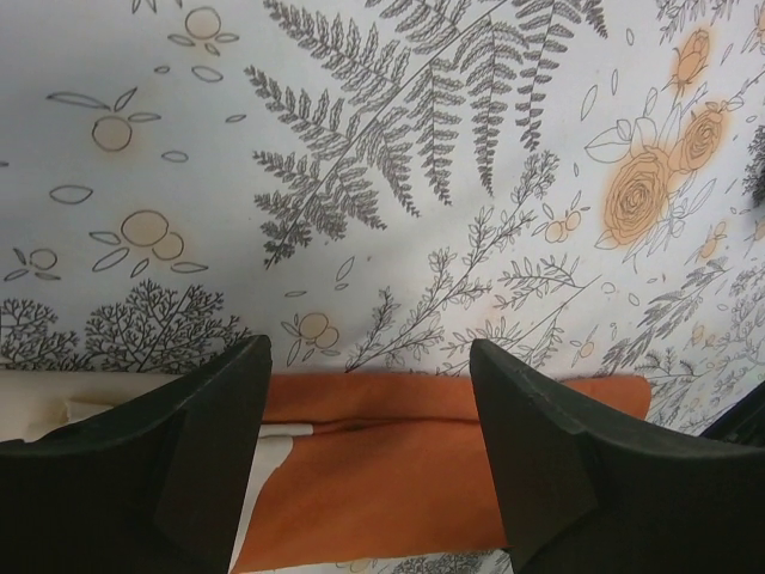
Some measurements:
In this image, how far are the gripper's fingertips from the orange cloth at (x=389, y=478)?
1) 74 mm
2) 42 mm
=> 1
